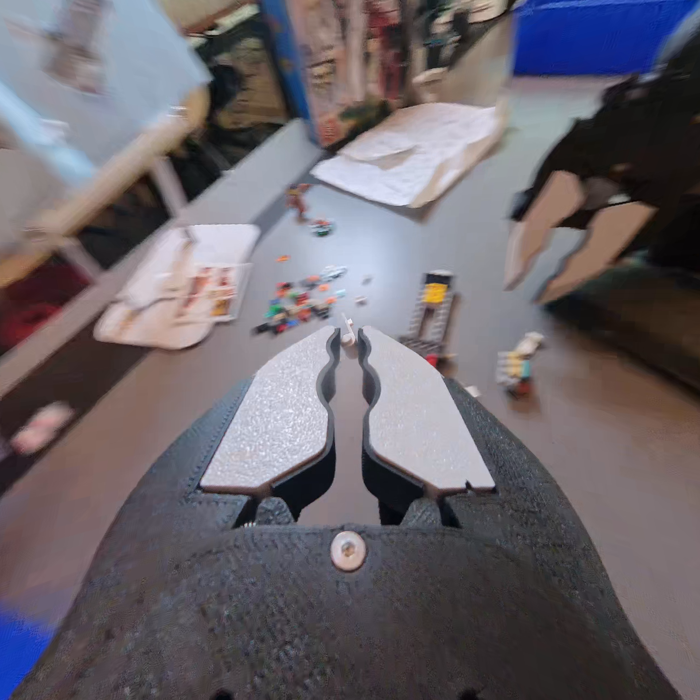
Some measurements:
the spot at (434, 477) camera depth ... 66 millimetres.
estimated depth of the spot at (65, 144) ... 243 millimetres.
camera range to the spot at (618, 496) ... 212 millimetres.
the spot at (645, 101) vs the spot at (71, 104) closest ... The spot at (645, 101).
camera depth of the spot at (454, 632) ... 41 millimetres.
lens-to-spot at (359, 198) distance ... 447 millimetres.
